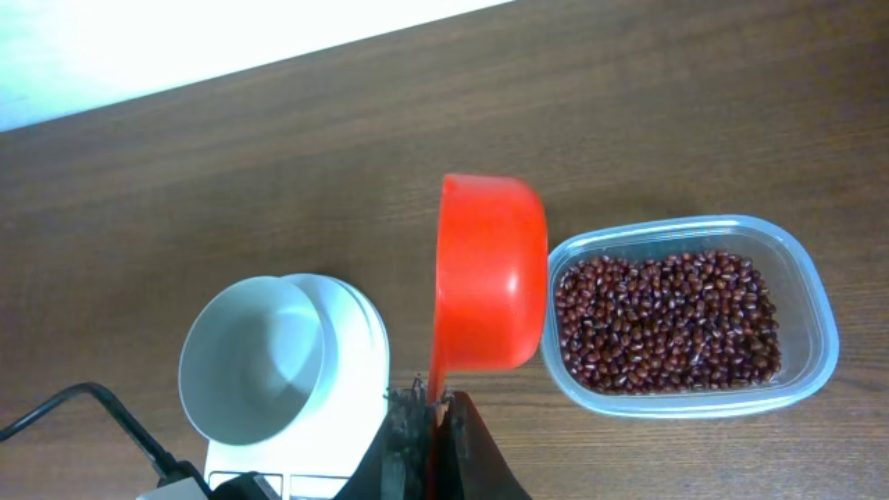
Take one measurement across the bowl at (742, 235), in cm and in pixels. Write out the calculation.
Physical span ≈ 12.1 cm
Edges: (683, 218), (694, 417)
Apparent span = √((694 − 683)² + (417 − 218)²) = 199 px
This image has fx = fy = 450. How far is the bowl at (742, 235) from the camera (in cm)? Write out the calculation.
Depth = focal length × physical span / apparent span = 450 × 12.1 / 199 = 27.4 cm
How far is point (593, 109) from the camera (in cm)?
42.1
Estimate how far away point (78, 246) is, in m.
0.53
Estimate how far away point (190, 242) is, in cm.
48.6
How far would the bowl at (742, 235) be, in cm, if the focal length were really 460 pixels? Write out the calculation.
Depth = focal length × physical span / apparent span = 460 × 12.1 / 199 = 28.0 cm
